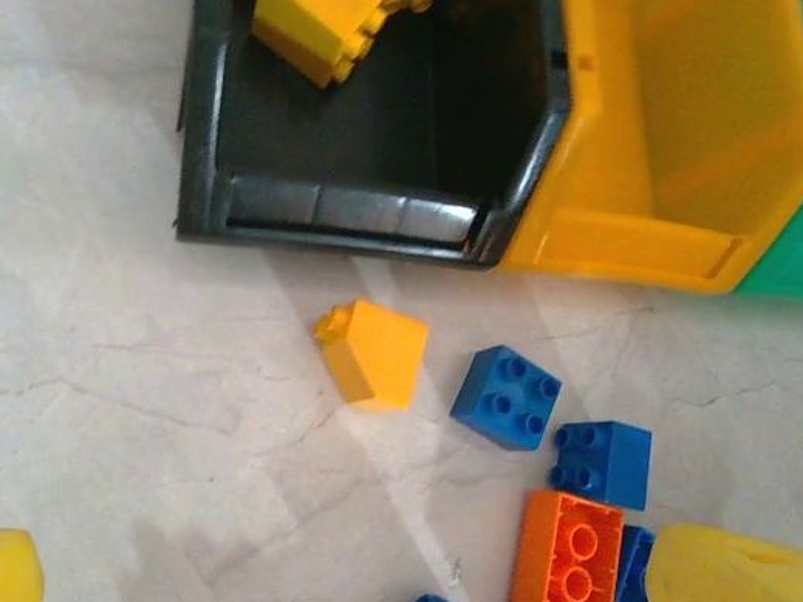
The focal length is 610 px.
<question>Is the yellow brick at pixel x=375, y=352 down or up from the black bin at pixel x=347, y=212, going by the image?</question>
<answer>down</answer>
<question>Hey, the gripper's getting a bit close to the yellow brick at pixel x=375, y=352 — which way should it scoot sideways to back off?</question>
<answer>left</answer>
